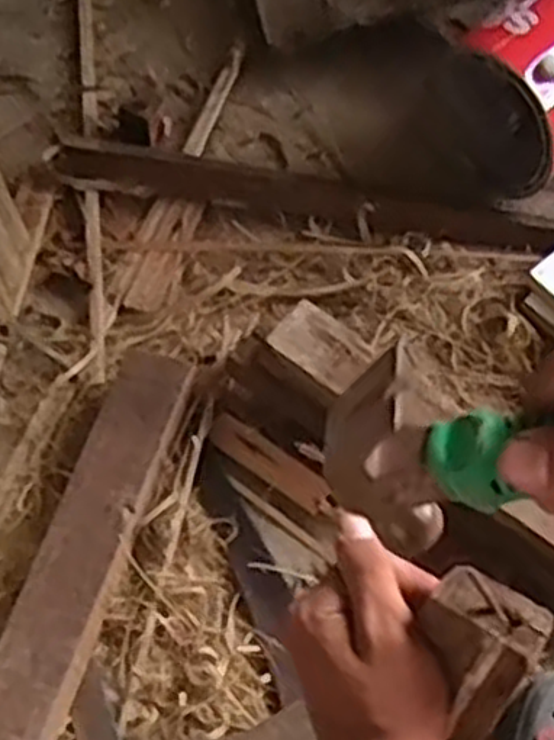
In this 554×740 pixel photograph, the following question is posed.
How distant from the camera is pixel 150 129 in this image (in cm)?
107.2

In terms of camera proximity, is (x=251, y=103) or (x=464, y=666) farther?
(x=251, y=103)

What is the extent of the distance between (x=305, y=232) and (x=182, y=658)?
0.43 meters

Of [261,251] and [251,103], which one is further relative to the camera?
[251,103]

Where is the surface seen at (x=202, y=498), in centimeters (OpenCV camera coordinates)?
(-6.3, 11.1, 84.8)

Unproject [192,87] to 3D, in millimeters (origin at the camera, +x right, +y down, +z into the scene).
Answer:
(-84, -289, 1127)

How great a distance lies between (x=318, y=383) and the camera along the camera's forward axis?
0.82 metres

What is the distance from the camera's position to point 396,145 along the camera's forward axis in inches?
41.36

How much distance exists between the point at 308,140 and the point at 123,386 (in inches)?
15.03

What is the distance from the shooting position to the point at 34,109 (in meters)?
1.13

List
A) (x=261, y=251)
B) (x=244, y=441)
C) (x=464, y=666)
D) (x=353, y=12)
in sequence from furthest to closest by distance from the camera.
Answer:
(x=353, y=12) → (x=261, y=251) → (x=244, y=441) → (x=464, y=666)

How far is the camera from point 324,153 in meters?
1.07

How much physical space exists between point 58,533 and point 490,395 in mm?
394

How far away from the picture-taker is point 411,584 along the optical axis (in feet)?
1.38

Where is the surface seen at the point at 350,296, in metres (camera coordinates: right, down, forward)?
(0.071, -0.066, 0.964)

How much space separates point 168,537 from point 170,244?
31.6 cm

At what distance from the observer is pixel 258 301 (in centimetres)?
97.1

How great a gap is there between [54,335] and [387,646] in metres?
0.63

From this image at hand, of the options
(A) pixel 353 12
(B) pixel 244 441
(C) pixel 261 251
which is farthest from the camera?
(A) pixel 353 12

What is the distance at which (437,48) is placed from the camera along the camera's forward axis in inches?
40.44

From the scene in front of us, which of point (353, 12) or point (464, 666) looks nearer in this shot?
point (464, 666)

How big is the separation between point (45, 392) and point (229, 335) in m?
0.17

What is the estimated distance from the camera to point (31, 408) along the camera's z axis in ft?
2.99
